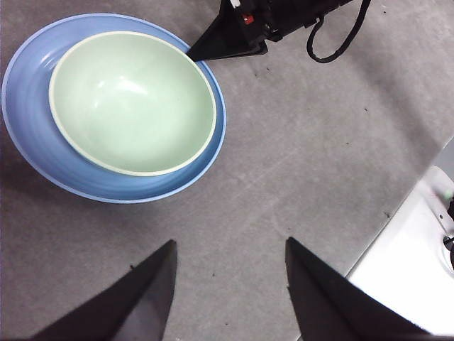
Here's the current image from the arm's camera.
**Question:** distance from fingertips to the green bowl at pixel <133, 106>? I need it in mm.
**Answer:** The distance from the fingertips to the green bowl at pixel <133, 106> is 252 mm.

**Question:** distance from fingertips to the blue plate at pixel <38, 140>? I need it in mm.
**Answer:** The distance from the fingertips to the blue plate at pixel <38, 140> is 217 mm.

